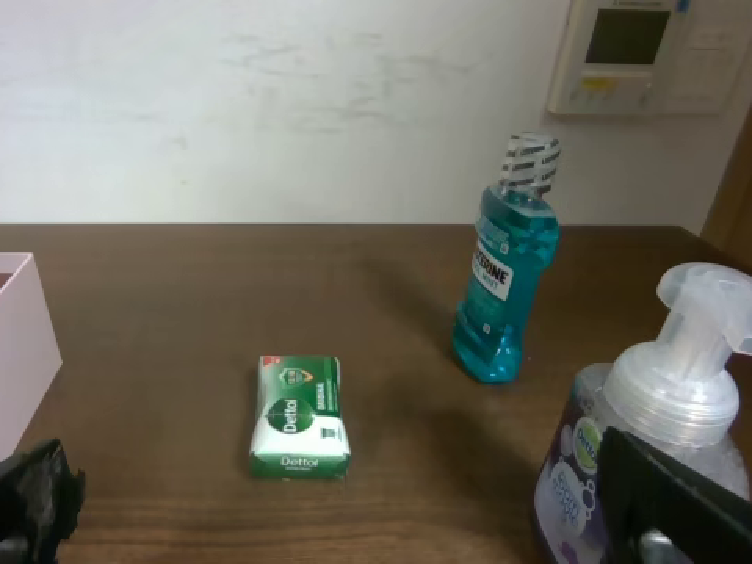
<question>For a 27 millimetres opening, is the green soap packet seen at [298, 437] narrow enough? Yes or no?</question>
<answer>No</answer>
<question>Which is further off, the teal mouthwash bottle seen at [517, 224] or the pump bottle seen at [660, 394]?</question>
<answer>teal mouthwash bottle</answer>
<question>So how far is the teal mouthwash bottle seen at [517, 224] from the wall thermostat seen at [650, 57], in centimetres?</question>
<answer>40.2</answer>
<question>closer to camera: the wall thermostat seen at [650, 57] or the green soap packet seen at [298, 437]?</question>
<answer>green soap packet</answer>
